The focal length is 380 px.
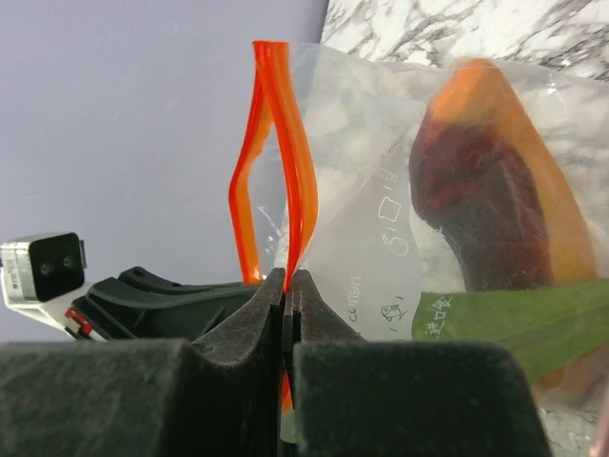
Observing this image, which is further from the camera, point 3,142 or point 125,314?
point 3,142

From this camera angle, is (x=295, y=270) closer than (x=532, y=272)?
Yes

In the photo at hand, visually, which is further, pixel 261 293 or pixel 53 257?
pixel 53 257

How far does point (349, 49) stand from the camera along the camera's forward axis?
63.1 cm

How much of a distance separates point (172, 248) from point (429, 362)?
666 millimetres

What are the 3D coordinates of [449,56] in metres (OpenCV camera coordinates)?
(0.172, -0.208, 0.446)

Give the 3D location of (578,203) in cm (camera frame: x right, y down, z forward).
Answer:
(22.1, -2.2, 30.1)

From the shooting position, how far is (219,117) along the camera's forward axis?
0.672 metres

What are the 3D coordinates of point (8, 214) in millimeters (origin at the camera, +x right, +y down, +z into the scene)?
(-425, -22, 528)

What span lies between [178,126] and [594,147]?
0.574 meters

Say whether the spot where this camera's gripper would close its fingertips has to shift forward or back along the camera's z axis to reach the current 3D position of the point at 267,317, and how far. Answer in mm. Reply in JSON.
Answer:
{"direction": "back", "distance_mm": 55}

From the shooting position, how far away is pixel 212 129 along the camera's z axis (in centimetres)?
66.8

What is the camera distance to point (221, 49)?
662mm

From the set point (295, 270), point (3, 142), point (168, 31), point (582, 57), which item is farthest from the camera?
point (168, 31)

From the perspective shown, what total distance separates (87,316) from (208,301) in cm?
7.6

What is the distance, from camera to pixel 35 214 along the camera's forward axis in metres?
0.545

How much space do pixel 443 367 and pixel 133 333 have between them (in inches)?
9.65

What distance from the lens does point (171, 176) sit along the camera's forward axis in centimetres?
64.0

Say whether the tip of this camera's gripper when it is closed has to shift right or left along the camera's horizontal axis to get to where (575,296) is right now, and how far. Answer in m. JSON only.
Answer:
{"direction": "right", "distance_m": 0.195}

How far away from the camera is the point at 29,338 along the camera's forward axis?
0.541 m

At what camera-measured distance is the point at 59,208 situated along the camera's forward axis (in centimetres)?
56.0

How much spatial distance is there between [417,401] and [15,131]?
0.666 m

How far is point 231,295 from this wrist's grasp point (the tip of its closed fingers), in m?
0.099

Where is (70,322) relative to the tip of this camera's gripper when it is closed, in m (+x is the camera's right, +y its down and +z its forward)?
(-0.142, 0.040, 0.086)

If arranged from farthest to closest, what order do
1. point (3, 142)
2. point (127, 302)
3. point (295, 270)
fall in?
point (3, 142), point (127, 302), point (295, 270)

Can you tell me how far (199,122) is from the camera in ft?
2.150

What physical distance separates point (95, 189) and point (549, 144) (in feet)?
1.978
